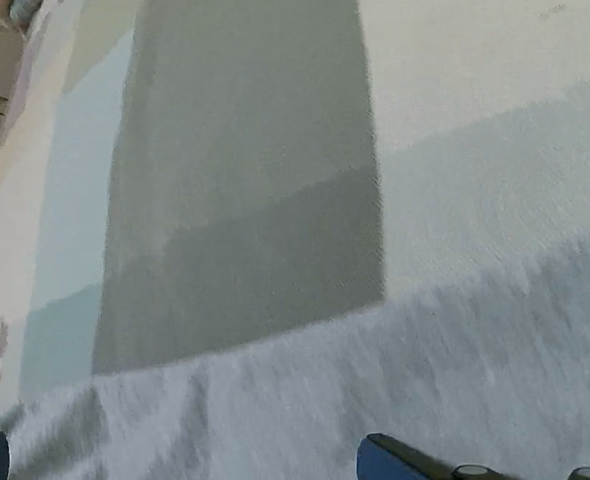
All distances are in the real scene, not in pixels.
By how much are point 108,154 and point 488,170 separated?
1.023ft

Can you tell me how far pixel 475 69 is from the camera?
0.508ft

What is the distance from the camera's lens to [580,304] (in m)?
0.114

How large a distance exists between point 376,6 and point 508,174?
94 mm

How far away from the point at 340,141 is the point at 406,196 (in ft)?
0.131

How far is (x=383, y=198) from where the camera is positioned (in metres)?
0.171

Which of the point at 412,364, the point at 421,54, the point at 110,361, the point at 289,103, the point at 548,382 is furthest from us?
the point at 110,361

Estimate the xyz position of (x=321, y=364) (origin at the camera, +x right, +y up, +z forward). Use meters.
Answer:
(0.009, -0.039, 0.171)

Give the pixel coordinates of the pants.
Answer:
[350,436]

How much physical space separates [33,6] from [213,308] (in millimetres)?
1111

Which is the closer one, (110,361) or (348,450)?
(348,450)

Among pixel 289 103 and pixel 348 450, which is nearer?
pixel 348 450

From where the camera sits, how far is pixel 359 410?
15.3 centimetres

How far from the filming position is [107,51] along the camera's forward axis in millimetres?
459

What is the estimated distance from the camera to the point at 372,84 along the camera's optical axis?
187 mm

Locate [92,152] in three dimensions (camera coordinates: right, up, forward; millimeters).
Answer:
(-162, 74, 416)

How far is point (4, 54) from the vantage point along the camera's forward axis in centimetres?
150.9

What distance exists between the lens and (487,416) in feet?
0.398
